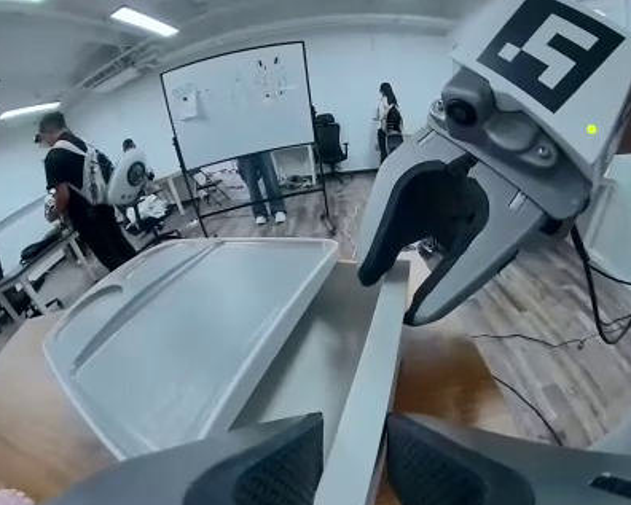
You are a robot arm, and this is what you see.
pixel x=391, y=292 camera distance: 14.7 centimeters
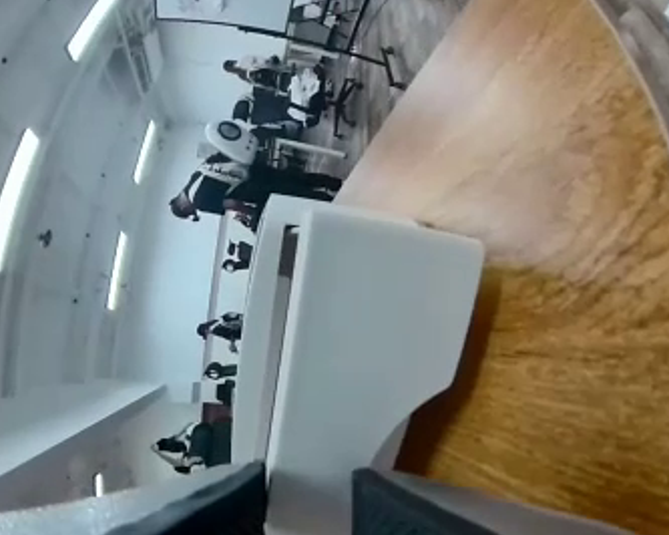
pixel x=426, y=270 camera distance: 10.0 centimeters
